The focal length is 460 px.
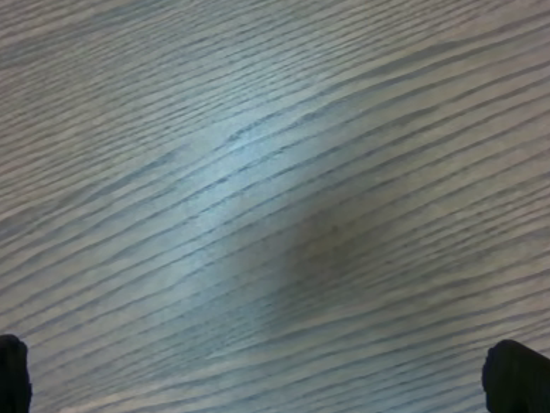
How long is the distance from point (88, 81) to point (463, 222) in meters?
0.23

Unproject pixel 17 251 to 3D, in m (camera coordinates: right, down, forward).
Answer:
(-0.154, 0.027, 0.270)

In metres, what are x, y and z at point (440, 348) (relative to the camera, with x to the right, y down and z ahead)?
(0.094, 0.081, 0.265)

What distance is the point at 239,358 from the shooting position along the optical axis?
0.27 m

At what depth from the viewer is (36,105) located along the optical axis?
0.869 ft

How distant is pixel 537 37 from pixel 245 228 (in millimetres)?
196

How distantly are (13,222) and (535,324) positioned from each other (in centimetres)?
30.9

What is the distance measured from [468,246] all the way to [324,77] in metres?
0.13

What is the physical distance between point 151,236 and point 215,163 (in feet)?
0.19

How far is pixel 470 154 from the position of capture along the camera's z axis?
25.9 cm

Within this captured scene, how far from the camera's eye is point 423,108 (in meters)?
0.26

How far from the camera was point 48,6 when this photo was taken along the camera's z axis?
26.1 centimetres

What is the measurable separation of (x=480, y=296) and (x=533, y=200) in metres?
0.06

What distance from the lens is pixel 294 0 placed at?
257mm

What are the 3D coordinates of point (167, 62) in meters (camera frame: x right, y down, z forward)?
(-0.062, -0.083, 0.261)

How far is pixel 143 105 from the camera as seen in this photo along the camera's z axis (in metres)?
0.26

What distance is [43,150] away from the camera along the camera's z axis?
0.874 ft

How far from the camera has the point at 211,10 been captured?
0.26m
